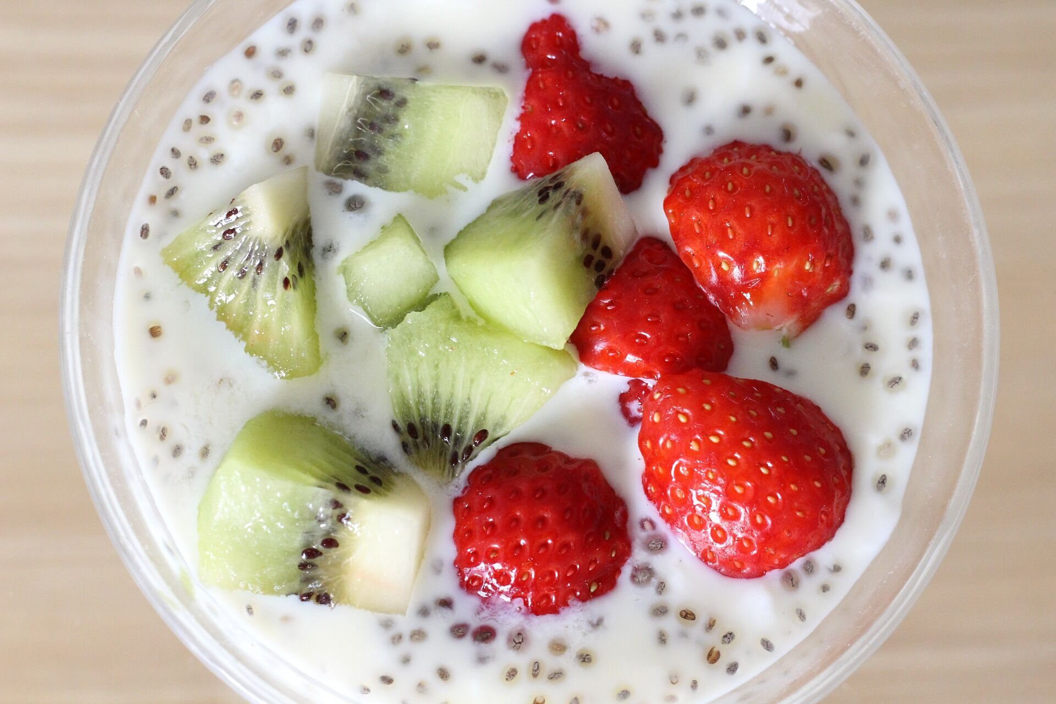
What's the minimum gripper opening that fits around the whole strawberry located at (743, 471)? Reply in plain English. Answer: Side to side, the width of the whole strawberry located at (743, 471) is about 2.7 centimeters.
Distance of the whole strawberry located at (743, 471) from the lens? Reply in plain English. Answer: The whole strawberry located at (743, 471) appears at a camera distance of 16.7 centimeters.
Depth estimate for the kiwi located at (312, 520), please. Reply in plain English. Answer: The kiwi located at (312, 520) sits 16.9 centimeters from the camera.
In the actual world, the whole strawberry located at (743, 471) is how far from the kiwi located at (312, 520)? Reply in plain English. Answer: The estimated distance from the kiwi located at (312, 520) to the whole strawberry located at (743, 471) is 5.0 centimeters.
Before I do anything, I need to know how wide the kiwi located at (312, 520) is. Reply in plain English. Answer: Width-wise, the kiwi located at (312, 520) comes in at 2.6 centimeters.
